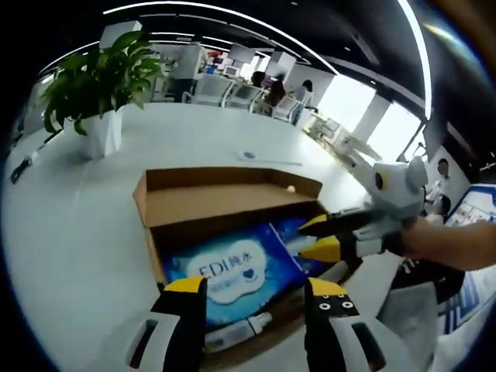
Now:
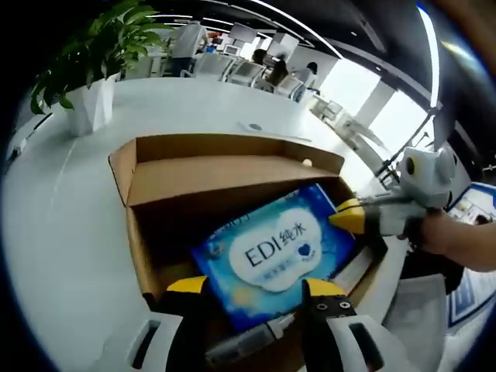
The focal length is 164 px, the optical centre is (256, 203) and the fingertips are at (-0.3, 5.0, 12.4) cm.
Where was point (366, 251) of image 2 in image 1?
[340, 265]
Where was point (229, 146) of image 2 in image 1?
[223, 176]
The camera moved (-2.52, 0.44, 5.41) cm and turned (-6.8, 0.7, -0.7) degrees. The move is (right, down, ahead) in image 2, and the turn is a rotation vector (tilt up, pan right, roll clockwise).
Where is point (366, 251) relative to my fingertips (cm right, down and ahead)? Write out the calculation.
Match in image 1: (340, 265)
Lens distortion: too large to triangulate
Estimated depth ≈ 20.2 cm
Right of the camera ≈ 16.9 cm
Down from the camera ≈ 7.3 cm
Offset = (right, down, depth) - fingertips = (16.9, 7.3, 20.2) - (-0.3, 5.0, 12.4) = (17.2, 2.3, 7.8) cm
Would the fingertips close on that exact spot? no
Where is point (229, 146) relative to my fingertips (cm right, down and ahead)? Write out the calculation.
Match in image 1: (223, 176)
Lens distortion: too large to triangulate
Estimated depth ≈ 28.1 cm
Right of the camera ≈ -4.9 cm
Down from the camera ≈ -10.2 cm
Offset = (right, down, depth) - fingertips = (-4.9, -10.2, 28.1) - (-0.3, 5.0, 12.4) = (-4.6, -15.2, 15.7) cm
Would the fingertips close on that exact spot? no
